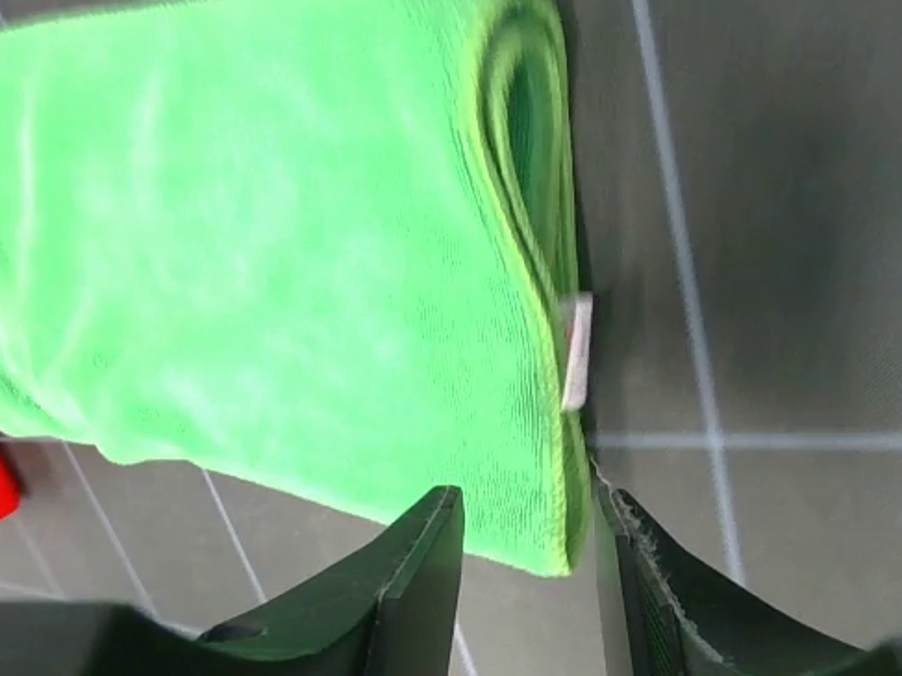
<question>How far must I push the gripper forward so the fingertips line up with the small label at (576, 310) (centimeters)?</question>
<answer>4</answer>
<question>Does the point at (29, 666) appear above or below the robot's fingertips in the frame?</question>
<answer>Below</answer>
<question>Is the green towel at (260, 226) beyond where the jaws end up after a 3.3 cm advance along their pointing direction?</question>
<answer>Yes</answer>
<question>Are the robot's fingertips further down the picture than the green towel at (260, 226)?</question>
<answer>Yes</answer>
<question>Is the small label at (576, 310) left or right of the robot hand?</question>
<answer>right</answer>
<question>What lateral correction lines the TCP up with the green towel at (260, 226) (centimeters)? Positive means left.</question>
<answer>7</answer>
